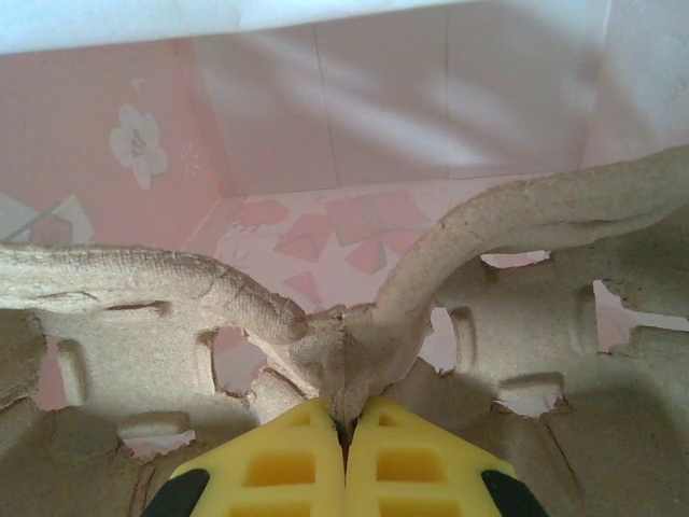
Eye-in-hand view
Which is more close to camera, the surface at (551, 441) or the brown moulded-pulp cup carrier at pixel (323, 323)? Reply in plain English.
=> The closer one is the brown moulded-pulp cup carrier at pixel (323, 323).
Which is more close to camera, the surface at (317, 500) or the surface at (338, 377)? Reply in plain English.
=> The closer one is the surface at (317, 500).
Which is more close to camera, the surface at (556, 469) or the surface at (162, 270)? Reply in plain English.
=> The closer one is the surface at (162, 270).
Using depth, how far is the surface at (338, 377) from the brown moulded-pulp cup carrier at pixel (323, 323)? Reply in plain English.
=> That's roughly 1.3cm.
